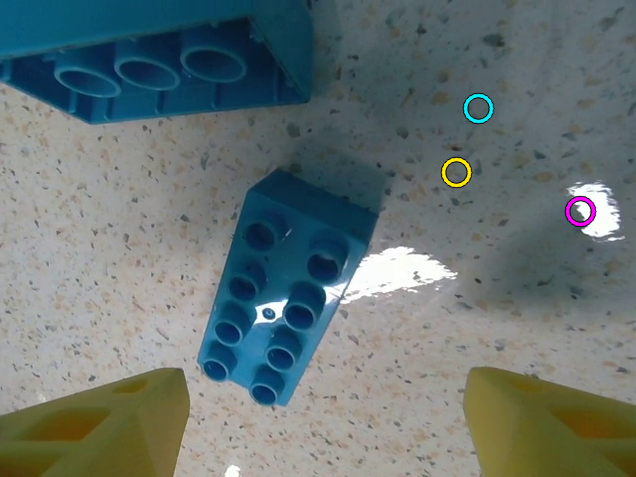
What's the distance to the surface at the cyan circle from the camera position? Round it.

around 9 centimeters

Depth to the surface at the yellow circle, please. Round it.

around 10 centimeters

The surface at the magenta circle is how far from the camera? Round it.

around 9 centimeters

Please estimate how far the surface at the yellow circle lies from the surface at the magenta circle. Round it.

around 3 centimeters

